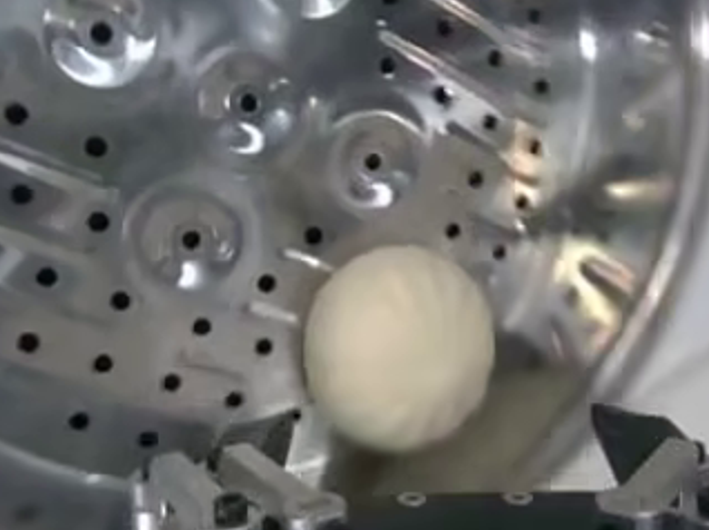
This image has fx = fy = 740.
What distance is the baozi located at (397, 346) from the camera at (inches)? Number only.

10.2

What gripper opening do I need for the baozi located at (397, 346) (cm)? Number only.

6.9

